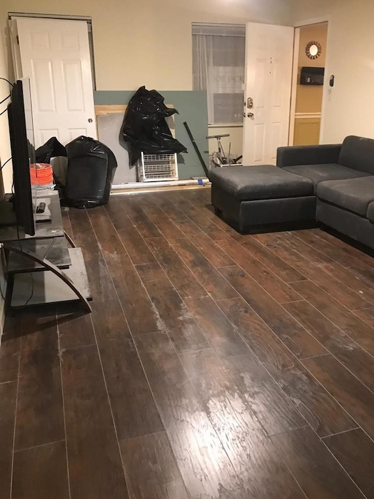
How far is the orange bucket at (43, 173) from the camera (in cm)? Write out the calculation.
Edge pixels: (30, 174), (53, 174)
Real span ~ 21.8 cm
Apparent span = 53 - 30 = 23 px
Focal length ~ 460 px
Distance from the camera = focal length * real span / apparent span = 460 * 21.8 / 23 = 436.0 cm
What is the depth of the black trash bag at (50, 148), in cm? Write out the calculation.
Edge pixels: (34, 151), (66, 151)
Real span ~ 35.8 cm
Apparent span = 66 - 34 = 32 px
Distance from the camera = focal length * real span / apparent span = 460 * 35.8 / 32 = 514.6 cm
